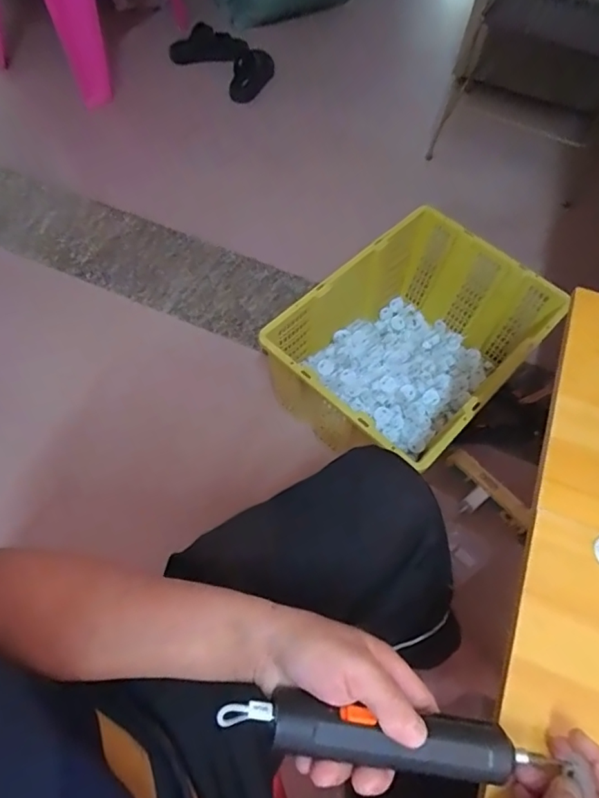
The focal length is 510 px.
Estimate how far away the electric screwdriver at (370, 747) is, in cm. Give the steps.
Edges: (219, 708), (543, 765)
True size across the line of sight ≈ 21.6 cm
Size in pixels = sqrt((543 - 219)^2 + (765 - 708)^2) = 329 px
Depth = focal length * true size / size in pixels = 510 * 21.6 / 329 = 33.5 cm
